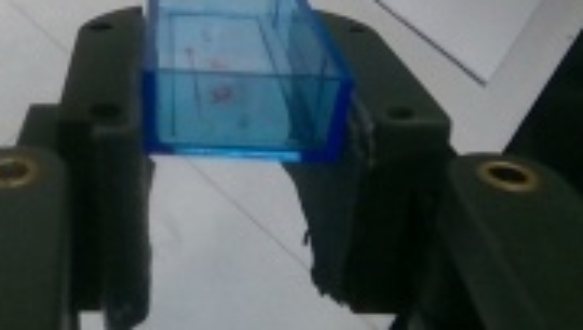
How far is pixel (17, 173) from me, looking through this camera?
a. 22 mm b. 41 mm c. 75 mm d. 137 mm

c.

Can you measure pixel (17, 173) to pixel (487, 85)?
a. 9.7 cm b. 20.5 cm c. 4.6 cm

b.

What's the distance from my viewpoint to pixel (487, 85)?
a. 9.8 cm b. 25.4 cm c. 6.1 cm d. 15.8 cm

b.

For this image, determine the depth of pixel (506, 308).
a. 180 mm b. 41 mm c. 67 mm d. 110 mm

c.

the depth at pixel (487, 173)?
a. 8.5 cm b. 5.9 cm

a.

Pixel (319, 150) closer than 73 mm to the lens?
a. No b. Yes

a.

